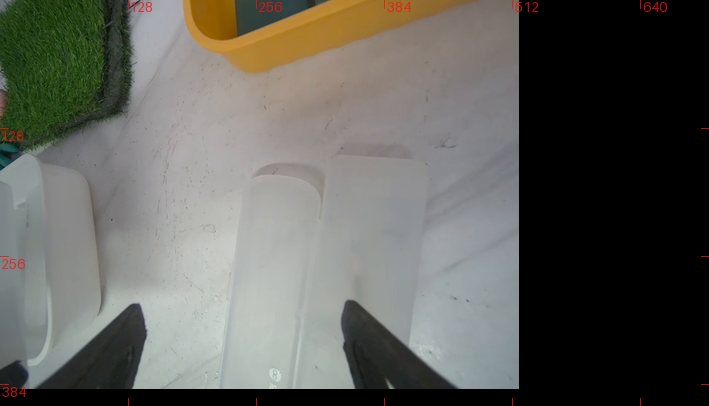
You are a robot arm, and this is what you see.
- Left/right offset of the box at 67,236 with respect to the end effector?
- 9.1 inches to the left
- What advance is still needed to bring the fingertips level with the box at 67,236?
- 6.6 inches
